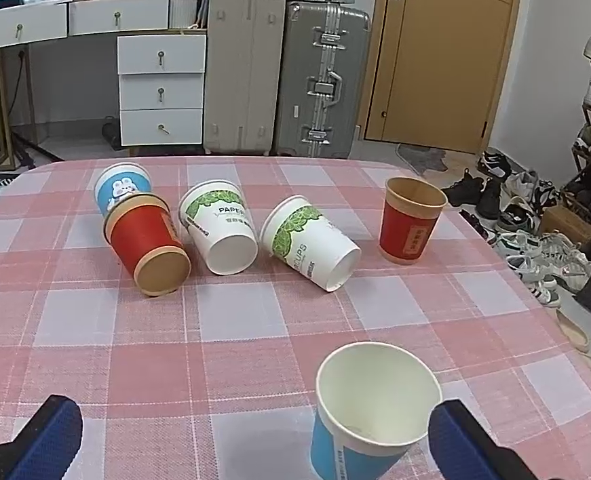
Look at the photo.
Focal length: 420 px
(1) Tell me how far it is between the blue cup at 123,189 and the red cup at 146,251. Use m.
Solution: 0.116
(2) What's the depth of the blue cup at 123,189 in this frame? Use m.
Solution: 0.439
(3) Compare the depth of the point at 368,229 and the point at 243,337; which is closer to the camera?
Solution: point at 243,337
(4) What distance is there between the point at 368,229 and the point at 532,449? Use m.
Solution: 0.352
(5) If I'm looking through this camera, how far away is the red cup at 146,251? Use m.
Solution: 0.364
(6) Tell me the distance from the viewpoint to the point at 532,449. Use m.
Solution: 0.287
